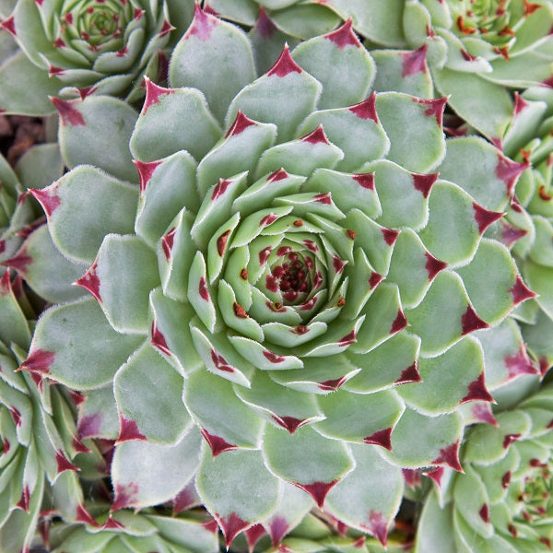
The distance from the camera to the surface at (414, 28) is 0.181m.
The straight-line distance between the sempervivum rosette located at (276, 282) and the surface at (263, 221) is 0.011m.
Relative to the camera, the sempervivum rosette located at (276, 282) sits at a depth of 0.163m.
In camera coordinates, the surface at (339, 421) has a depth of 0.159m.
